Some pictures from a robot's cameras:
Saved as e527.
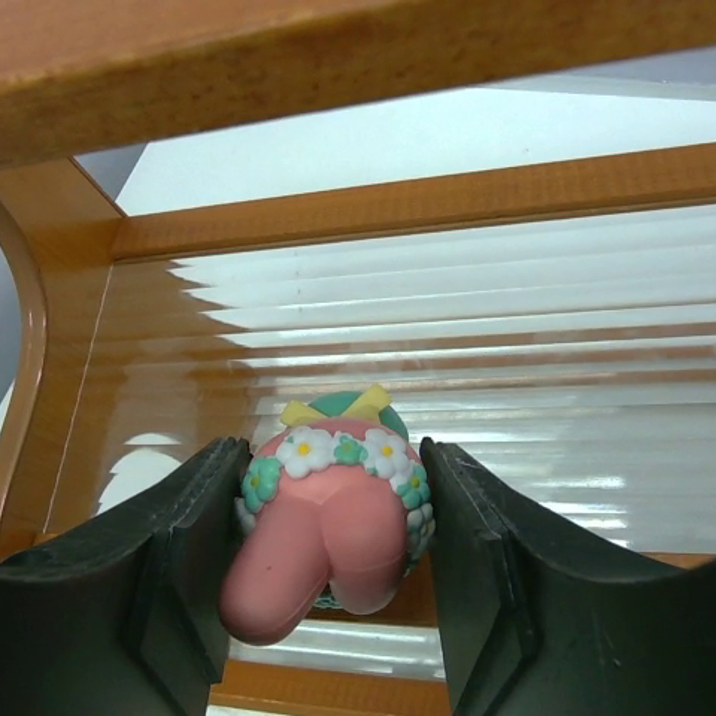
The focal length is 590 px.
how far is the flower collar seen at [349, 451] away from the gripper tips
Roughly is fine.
3 centimeters

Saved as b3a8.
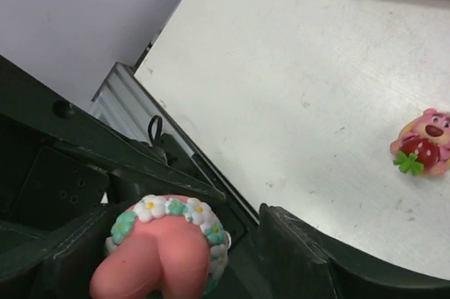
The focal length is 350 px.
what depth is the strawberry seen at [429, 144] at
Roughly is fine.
30 centimeters

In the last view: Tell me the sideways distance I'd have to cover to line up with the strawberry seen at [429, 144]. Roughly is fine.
right: 21 centimeters

